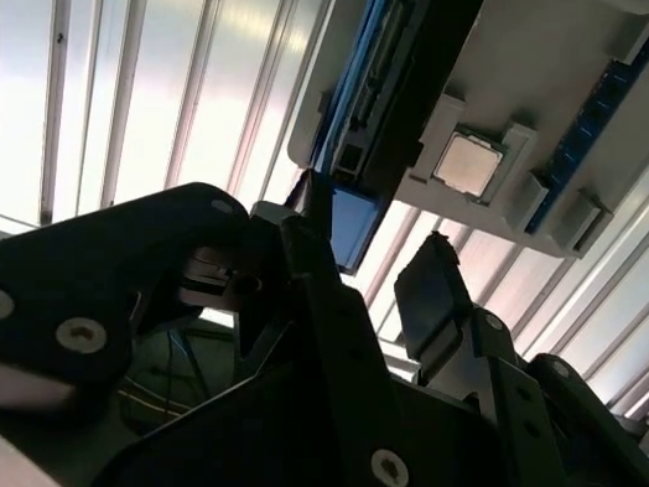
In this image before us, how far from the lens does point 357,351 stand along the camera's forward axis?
8.1 centimetres

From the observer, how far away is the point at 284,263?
0.103m

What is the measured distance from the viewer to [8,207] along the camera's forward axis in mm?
354

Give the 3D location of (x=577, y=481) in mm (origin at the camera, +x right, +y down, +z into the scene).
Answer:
(48, 45, 90)

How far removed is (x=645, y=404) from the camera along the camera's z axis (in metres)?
0.412

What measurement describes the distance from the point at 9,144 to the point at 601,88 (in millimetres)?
369

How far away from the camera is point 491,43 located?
0.890 feet

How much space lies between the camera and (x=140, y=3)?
0.282m

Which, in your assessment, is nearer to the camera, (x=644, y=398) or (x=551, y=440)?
(x=551, y=440)

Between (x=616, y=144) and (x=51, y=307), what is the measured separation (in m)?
0.320

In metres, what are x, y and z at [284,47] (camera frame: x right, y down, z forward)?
(-0.023, -0.113, 0.288)

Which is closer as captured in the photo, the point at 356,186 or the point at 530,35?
the point at 356,186

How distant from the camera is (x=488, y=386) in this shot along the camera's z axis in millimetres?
92

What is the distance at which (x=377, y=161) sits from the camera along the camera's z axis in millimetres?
155

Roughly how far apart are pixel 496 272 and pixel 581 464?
274 mm

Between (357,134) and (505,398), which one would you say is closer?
(505,398)

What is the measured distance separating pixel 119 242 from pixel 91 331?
0.86 inches
